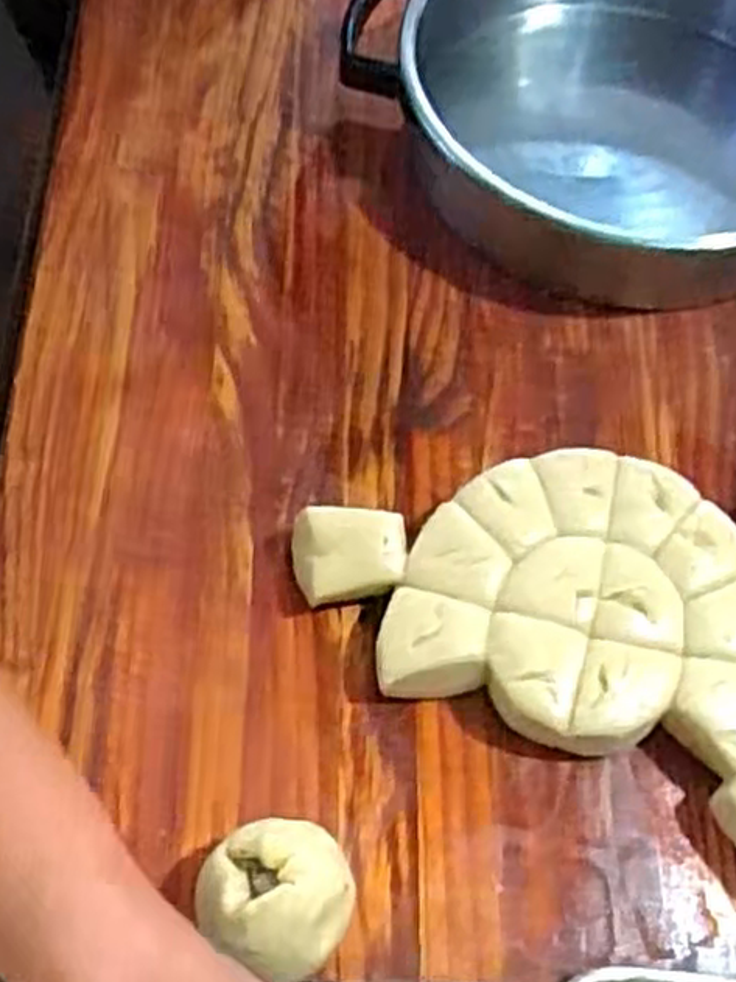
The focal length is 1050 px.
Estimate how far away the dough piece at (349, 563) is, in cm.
59.6
